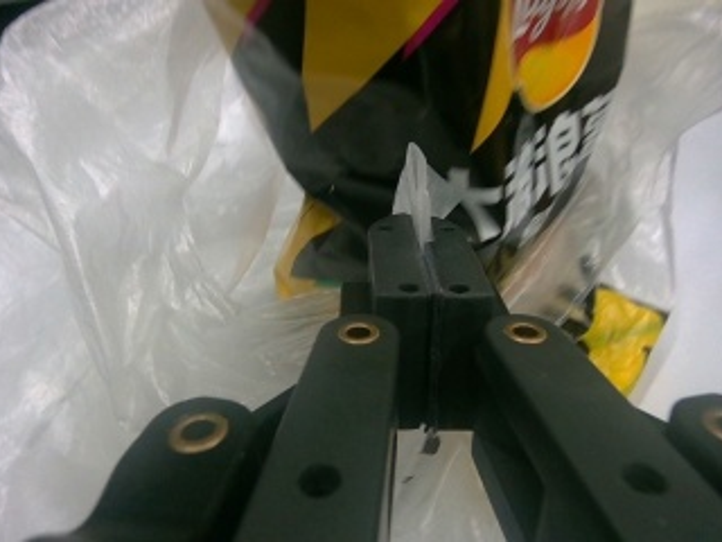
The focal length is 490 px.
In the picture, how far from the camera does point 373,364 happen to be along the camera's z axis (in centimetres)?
6.8

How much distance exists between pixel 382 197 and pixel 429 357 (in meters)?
0.060

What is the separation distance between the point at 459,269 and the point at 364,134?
0.045 m

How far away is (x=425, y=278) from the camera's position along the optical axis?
0.087 m

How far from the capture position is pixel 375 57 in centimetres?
10.4

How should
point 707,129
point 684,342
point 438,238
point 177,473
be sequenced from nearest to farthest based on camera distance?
point 177,473
point 438,238
point 684,342
point 707,129

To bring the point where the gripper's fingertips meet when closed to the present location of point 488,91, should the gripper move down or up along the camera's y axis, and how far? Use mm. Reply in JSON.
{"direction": "up", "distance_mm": 44}

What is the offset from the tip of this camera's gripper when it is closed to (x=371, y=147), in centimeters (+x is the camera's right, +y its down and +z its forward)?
(-1.2, -3.2, 0.8)

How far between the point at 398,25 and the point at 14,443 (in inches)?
7.39

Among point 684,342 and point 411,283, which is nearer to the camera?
point 411,283

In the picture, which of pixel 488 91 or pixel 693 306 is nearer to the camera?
pixel 488 91

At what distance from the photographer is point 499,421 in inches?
2.94

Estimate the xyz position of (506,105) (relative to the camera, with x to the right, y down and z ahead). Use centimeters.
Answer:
(3.6, -4.1, 11.9)

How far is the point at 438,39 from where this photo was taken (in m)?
0.102

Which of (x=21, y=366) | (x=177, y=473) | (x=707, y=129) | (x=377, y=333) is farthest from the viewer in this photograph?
(x=707, y=129)

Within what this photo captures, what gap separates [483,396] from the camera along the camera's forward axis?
0.080 metres

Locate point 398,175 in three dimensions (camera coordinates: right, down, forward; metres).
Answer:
(0.009, -0.024, 0.123)

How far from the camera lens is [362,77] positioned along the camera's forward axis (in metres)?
0.102

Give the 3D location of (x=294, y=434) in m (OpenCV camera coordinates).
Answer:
(-0.008, 0.019, 0.056)

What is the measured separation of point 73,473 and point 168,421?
0.472ft

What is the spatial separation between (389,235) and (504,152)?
4.6 centimetres

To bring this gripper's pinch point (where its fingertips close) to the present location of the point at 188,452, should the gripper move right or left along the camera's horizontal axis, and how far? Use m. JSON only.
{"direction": "left", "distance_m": 0.034}

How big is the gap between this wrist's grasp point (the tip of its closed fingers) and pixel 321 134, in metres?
0.044

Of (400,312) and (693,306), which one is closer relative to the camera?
(400,312)

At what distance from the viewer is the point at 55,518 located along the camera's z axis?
16.5 centimetres

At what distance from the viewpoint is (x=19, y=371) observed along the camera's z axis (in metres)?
0.183

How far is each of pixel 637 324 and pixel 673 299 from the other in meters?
0.053
